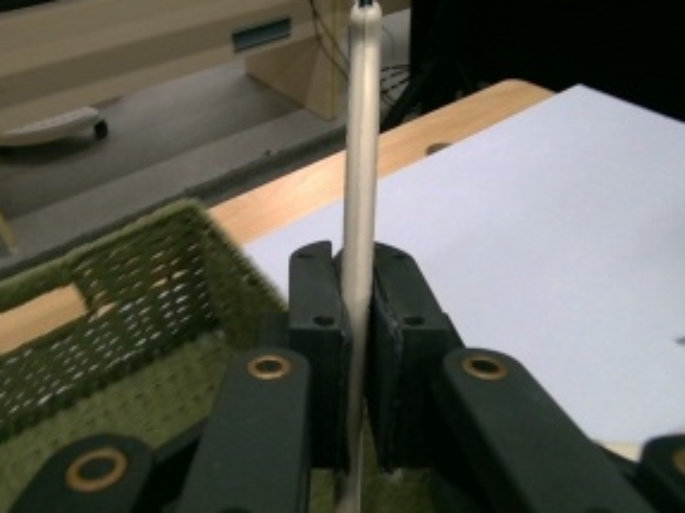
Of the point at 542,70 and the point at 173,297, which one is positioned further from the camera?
the point at 542,70

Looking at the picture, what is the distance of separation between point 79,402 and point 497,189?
44.4 cm

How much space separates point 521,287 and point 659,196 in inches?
8.59

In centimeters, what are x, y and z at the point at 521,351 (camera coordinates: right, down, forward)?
(13.4, 7.2, 40.7)

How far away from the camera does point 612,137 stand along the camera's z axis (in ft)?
2.126

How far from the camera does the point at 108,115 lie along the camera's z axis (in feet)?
6.241

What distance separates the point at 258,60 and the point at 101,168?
0.800 m

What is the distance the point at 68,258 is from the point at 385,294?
0.883ft

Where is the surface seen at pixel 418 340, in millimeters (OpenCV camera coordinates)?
(11, 13, 79)

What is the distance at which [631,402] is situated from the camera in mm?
378

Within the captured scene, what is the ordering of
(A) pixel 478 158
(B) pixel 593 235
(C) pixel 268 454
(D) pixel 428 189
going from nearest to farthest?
(C) pixel 268 454
(B) pixel 593 235
(D) pixel 428 189
(A) pixel 478 158

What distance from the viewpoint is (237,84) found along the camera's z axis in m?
2.111

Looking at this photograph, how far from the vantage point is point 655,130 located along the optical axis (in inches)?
26.06

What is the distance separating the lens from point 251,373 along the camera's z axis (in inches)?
2.73

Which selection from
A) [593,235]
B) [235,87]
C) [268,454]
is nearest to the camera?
[268,454]

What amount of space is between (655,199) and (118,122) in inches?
70.86

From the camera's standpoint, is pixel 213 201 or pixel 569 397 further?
pixel 213 201

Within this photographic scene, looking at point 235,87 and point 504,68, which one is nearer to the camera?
point 504,68

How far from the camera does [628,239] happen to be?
508mm

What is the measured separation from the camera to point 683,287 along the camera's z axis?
464 millimetres

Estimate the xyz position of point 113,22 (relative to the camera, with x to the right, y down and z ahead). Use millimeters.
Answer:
(-579, -591, 1252)

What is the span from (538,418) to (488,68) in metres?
1.648

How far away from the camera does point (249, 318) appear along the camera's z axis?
1.071 ft
